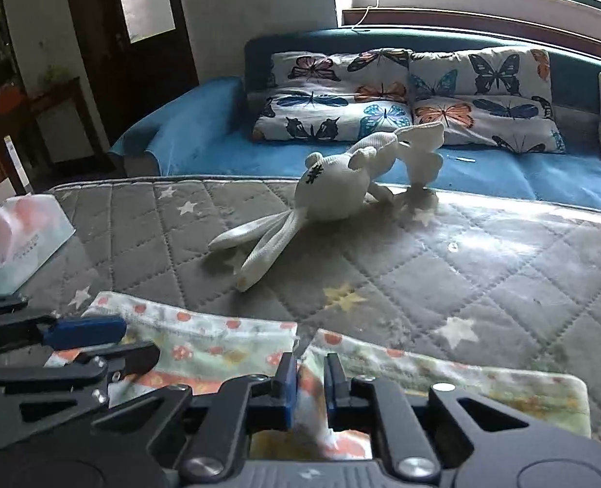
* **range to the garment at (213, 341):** 7.9in
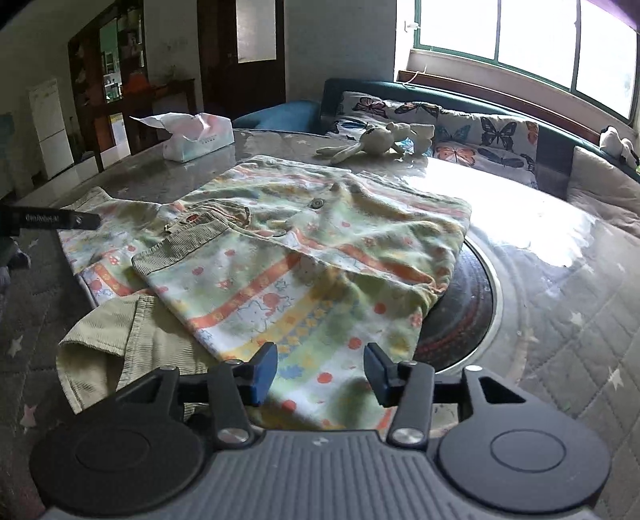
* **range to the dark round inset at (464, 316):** 8.5in
